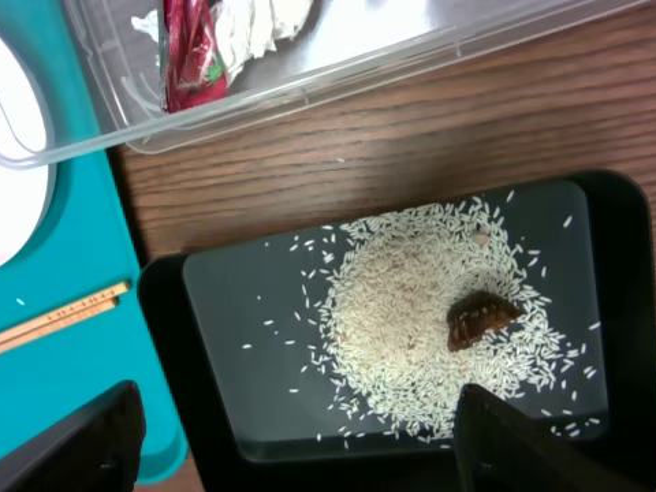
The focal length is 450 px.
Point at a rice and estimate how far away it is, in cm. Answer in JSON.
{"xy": [417, 264], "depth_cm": 26.5}
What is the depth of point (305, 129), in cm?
26.6
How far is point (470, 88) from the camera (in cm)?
24.3
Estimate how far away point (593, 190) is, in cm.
23.5
